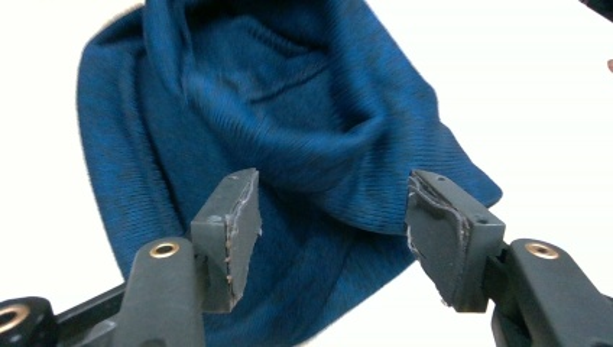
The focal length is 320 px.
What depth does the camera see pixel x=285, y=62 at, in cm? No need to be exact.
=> 22 cm.
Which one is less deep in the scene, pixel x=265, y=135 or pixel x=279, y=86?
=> Should be pixel x=265, y=135.
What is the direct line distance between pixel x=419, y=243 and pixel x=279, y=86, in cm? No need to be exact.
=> That's roughly 15 cm.
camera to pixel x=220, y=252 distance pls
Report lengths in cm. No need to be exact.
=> Depth: 7 cm.
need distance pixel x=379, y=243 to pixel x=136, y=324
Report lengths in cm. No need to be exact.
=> It's about 13 cm.
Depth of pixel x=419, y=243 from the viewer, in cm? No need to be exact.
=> The depth is 9 cm.
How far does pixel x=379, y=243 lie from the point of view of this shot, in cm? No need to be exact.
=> Estimated at 16 cm.
